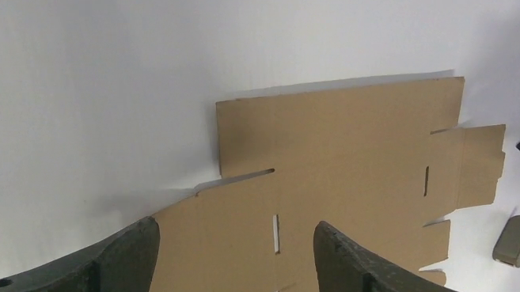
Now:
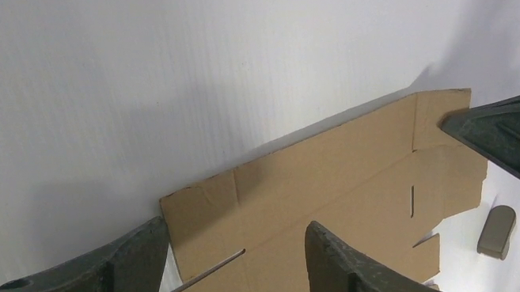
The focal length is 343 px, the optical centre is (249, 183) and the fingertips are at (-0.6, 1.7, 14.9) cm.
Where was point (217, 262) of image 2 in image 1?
[251, 171]
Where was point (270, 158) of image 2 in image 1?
[307, 96]
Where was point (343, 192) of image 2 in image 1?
[361, 148]
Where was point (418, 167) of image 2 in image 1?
[435, 149]
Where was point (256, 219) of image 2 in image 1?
[287, 146]
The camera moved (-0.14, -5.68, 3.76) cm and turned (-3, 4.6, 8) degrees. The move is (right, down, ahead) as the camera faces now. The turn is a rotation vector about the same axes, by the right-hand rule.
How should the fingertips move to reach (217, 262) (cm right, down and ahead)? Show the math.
Match in image 1: (251, 171)
Lens distortion: small
Corrected for the turn = (251, 171) rotated by (3, -4.6, -8) degrees = (220, 155)
Parallax in y = 155 - 262 = -107 px
Pixels from centre = 155 - 183 = -28 px
Depth = (focal length · move down - pixels from centre · move ahead) / parallax = (343 · (-5.68) - (-28) · 3.76) / (-107) = (-1948.24 - (-105.28)) / (-107) = -1842.96 / (-107) = 17.2 cm
Right of the camera = (x - centre x) · depth / focal length = (217 - 249) · 17.2 / 343 = -1.6 cm
Down from the camera = (y - centre y) · depth / focal length = (262 - 183) · 17.2 / 343 = 4.0 cm
From the fingertips = (right, down, depth) - fingertips = (-1.6, 4.0, 17.2) - (-0.6, 1.7, 14.9) = (-1.0, 2.3, 2.3) cm
If I closed now, would that point be between the fingertips? no
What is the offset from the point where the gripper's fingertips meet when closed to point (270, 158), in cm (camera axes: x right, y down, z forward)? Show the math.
Match in image 1: (307, 96)
Lens distortion: small
Corrected for the turn = (307, 96) rotated by (3, -4.6, -8) degrees = (266, 72)
Parallax in y = 72 - 158 = -86 px
Pixels from centre = 72 - 183 = -111 px
Depth = (focal length · move down - pixels from centre · move ahead) / parallax = (343 · (-5.68) - (-111) · 3.76) / (-86) = (-1948.24 - (-417.36)) / (-86) = -1530.88 / (-86) = 17.8 cm
Right of the camera = (x - centre x) · depth / focal length = (270 - 249) · 17.8 / 343 = 1.1 cm
Down from the camera = (y - centre y) · depth / focal length = (158 - 183) · 17.8 / 343 = -1.3 cm
From the fingertips = (right, down, depth) - fingertips = (1.1, -1.3, 17.8) - (-0.6, 1.7, 14.9) = (1.7, -3.0, 2.9) cm
If I closed now, would that point be between the fingertips? no
